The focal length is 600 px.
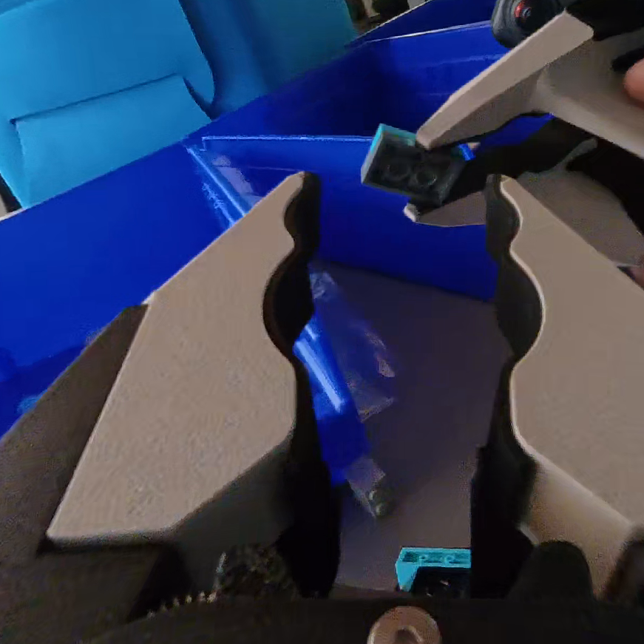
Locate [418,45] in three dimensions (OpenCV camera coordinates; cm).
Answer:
(8.7, -24.4, 48.5)

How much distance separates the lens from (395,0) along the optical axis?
6.491 ft

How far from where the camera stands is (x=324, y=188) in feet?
1.182

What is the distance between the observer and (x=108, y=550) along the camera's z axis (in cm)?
6.9

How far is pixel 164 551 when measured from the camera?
69 mm

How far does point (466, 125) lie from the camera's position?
0.147 m

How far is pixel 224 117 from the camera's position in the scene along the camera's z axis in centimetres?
46.6

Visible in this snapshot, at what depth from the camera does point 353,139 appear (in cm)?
30.2

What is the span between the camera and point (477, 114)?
0.146m

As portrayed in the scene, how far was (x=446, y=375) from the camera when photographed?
0.952ft
